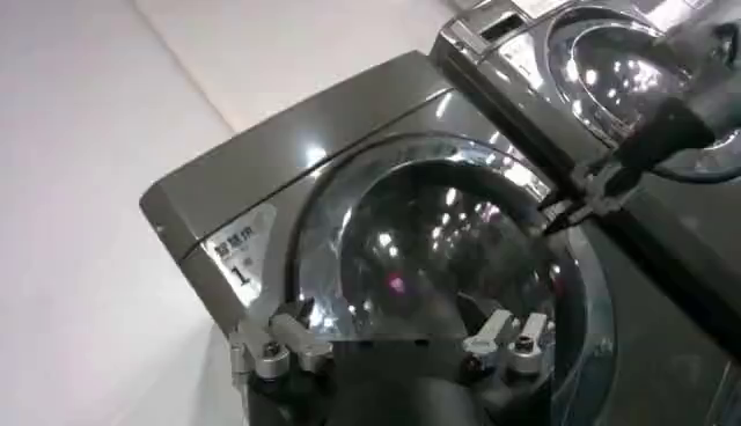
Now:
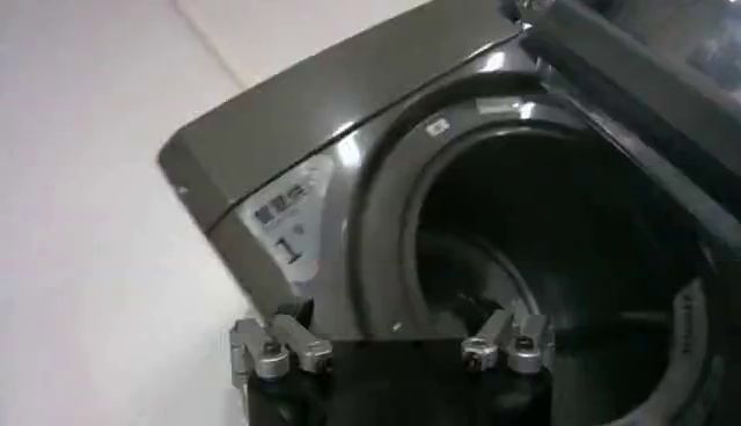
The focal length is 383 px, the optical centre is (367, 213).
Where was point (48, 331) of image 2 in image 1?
[30, 335]
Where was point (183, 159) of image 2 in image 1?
[161, 203]
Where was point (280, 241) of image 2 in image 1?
[234, 269]
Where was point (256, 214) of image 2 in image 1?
[216, 249]
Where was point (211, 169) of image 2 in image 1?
[182, 213]
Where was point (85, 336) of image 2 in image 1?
[65, 339]
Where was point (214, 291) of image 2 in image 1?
[186, 298]
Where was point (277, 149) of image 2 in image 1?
[234, 198]
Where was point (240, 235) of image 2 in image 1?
[204, 263]
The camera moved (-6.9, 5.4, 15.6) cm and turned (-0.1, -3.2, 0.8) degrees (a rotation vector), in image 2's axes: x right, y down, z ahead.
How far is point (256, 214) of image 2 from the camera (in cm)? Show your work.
Match in image 1: (216, 249)
Lens distortion: small
Without the rotation = (216, 249) rotated by (0.1, 3.2, -0.8) degrees = (241, 250)
Disparity in y = 250 - 214 = 36 px
Pixels from centre = 250 - 213 = 37 px
Depth = (focal length * move down - pixels from centre * move ahead) / disparity = (383 * 5.4 - 37 * 15.6) / 36 = (2068.2 - 577.2) / 36 = 1491 / 36 = 41.4 cm
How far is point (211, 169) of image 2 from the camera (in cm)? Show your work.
Match in image 1: (182, 213)
Lens distortion: small
Without the rotation = (182, 213) rotated by (0.1, 3.2, -0.8) degrees = (208, 215)
Disparity in y = 215 - 169 = 46 px
Pixels from centre = 215 - 213 = 2 px
Depth = (focal length * move down - pixels from centre * move ahead) / disparity = (383 * 5.4 - 2 * 15.6) / 46 = (2068.2 - 31.2) / 46 = 2037 / 46 = 44.3 cm
